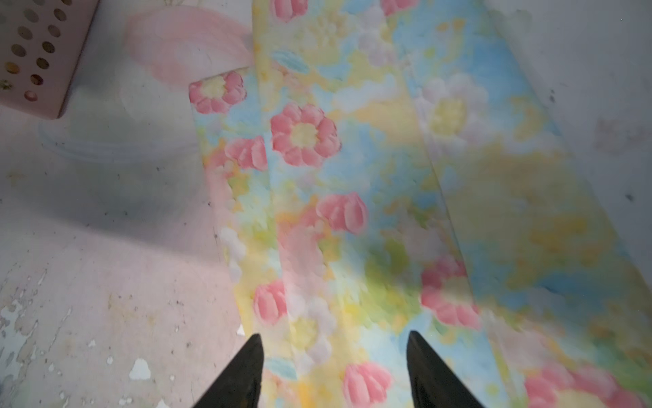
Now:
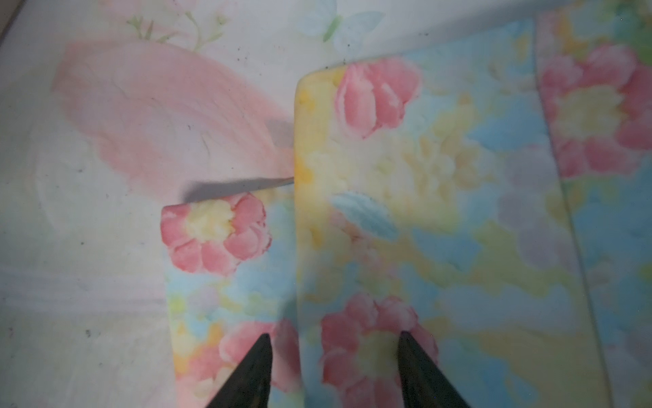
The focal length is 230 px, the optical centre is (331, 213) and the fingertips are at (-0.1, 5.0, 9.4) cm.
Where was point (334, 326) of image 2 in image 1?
[277, 121]
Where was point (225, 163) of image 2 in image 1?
[220, 65]
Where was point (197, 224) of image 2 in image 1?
[207, 89]
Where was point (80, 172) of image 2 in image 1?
[143, 87]
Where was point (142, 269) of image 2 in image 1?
[181, 130]
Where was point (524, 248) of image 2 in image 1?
[371, 59]
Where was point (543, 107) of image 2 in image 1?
out of view
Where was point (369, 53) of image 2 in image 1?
out of view
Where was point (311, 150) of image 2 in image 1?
[260, 34]
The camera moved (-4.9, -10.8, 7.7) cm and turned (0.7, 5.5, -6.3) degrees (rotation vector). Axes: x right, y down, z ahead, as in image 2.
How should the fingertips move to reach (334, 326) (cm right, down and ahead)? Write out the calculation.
Same point in image 1: (277, 121)
Lens distortion: small, but non-square pixels can throw off triangulation
Estimated depth ≈ 9.4 cm
Right of the camera ≈ 0.1 cm
Down from the camera ≈ 4.3 cm
From the fingertips = (right, down, depth) − fingertips = (0.1, 4.3, 9.4) − (-0.1, 5.0, 9.4) = (0.2, -0.7, 0.0) cm
Would the fingertips close on that exact spot? yes
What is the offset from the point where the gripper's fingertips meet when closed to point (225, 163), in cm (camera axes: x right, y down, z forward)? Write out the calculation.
Same point in image 1: (220, 65)
Lens distortion: small, but non-square pixels can throw off triangulation
Estimated depth ≈ 11.9 cm
Right of the camera ≈ -5.5 cm
Down from the camera ≈ -2.4 cm
From the fingertips = (right, down, depth) − fingertips = (-5.5, -2.4, 11.9) − (-0.1, 5.0, 9.4) = (-5.4, -7.4, 2.5) cm
Would the fingertips close on that exact spot? no
